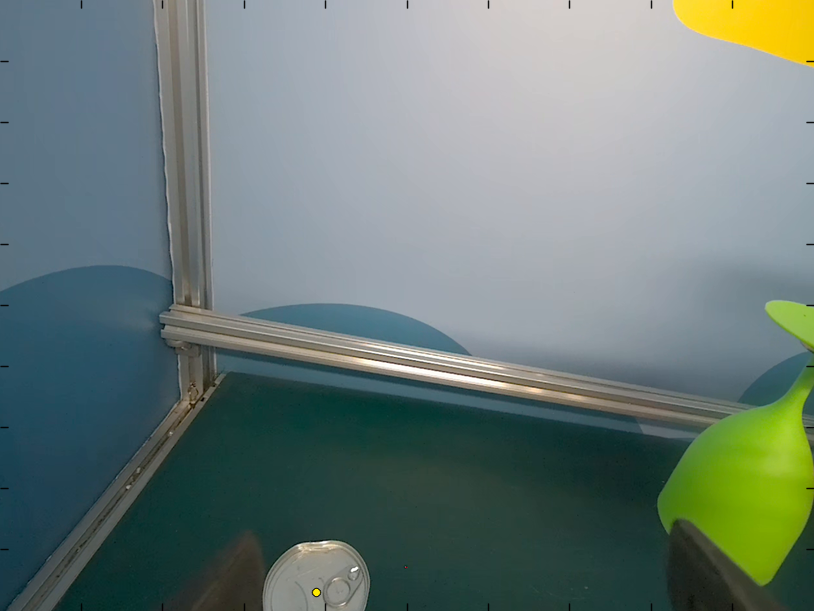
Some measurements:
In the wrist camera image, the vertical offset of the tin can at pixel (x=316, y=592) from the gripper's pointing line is 23.0 cm down.
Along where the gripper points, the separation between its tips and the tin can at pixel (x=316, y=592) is 13.3 cm.
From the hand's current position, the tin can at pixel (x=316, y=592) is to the left.
